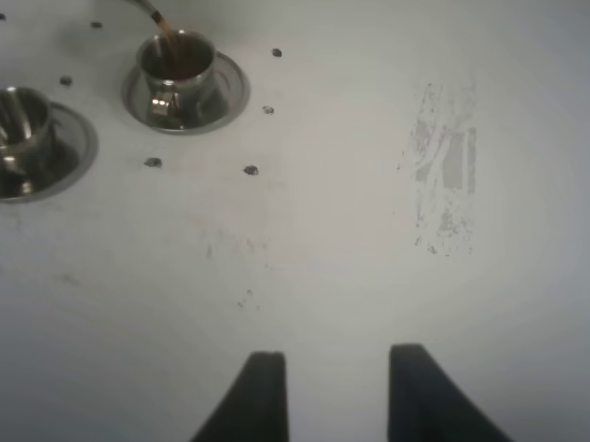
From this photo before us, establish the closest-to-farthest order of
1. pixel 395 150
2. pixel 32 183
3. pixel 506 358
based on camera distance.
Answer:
pixel 506 358
pixel 32 183
pixel 395 150

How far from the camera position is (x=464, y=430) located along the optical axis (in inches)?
3.41

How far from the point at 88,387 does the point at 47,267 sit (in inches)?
3.49

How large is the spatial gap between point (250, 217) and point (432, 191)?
4.97 inches

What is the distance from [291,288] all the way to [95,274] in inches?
4.81

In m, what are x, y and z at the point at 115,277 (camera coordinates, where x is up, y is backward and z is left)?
(-0.035, -0.406, 0.111)

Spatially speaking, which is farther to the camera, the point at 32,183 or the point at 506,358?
the point at 32,183

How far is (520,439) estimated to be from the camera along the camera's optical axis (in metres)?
0.34

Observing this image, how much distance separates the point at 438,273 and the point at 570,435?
11.5 centimetres

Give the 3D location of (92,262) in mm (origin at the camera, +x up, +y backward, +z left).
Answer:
(-26, -413, 128)

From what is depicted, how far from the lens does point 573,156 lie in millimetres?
463

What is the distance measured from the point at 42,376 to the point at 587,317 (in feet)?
1.04

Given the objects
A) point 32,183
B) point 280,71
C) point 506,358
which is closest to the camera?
point 506,358

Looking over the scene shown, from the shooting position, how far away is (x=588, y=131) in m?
0.48

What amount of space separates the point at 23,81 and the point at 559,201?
408 millimetres

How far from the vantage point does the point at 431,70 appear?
51.9 centimetres

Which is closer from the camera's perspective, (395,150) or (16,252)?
(16,252)

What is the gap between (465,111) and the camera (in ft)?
1.61

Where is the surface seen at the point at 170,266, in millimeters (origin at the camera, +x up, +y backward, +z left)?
(-29, -411, 78)

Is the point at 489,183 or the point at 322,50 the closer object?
the point at 489,183

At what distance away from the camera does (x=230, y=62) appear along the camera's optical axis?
523 millimetres

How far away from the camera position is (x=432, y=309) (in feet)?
1.28

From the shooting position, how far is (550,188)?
446 mm
